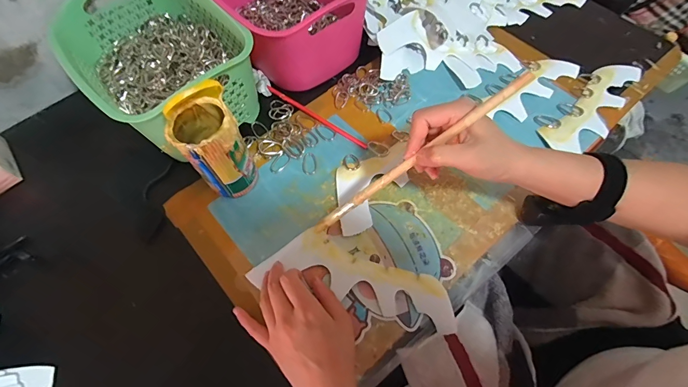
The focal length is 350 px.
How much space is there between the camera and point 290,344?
1.088 ft

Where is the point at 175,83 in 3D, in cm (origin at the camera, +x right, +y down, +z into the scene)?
(-23.7, -15.5, 49.0)

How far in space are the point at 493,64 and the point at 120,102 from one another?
551 mm

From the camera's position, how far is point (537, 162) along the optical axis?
1.113 feet

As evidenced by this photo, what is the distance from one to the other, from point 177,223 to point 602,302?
572mm

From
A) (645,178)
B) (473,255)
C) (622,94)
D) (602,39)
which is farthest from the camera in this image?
(602,39)

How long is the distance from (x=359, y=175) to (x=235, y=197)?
0.541ft

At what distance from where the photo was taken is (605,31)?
0.568m

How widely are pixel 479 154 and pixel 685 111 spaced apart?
109.6 centimetres

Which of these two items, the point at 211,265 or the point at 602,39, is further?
the point at 602,39

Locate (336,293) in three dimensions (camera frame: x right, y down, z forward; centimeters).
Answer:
(-0.9, 11.3, 39.5)

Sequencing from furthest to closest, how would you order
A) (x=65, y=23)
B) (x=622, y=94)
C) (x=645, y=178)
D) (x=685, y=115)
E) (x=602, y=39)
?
(x=685, y=115)
(x=602, y=39)
(x=622, y=94)
(x=65, y=23)
(x=645, y=178)

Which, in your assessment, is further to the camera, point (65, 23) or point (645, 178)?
point (65, 23)

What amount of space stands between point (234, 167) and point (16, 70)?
1.232 ft

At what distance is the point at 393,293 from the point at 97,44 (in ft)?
1.819

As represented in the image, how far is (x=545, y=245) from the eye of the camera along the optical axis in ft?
1.702

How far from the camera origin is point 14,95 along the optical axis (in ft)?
1.682

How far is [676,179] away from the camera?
328 mm

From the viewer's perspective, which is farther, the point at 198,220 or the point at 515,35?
the point at 515,35

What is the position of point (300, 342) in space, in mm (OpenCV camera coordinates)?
(-41, 140, 327)

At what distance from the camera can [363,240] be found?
1.383 feet

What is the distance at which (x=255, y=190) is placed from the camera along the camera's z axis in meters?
0.464

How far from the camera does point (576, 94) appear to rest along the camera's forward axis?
0.510m
